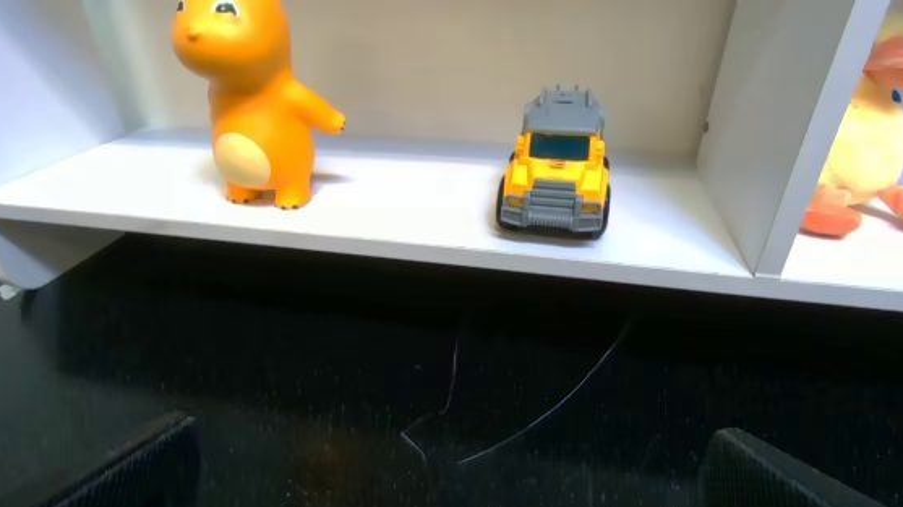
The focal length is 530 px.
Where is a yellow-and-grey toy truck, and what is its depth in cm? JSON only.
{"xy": [558, 162], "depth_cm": 28.7}
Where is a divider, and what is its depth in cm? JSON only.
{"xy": [770, 130], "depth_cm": 27.2}
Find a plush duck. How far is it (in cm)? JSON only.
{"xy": [887, 122], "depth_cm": 29.9}
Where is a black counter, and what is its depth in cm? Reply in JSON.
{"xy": [453, 387], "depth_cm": 33.5}
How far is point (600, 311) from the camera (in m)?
0.400
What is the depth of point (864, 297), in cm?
26.0
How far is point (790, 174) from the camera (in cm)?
24.4
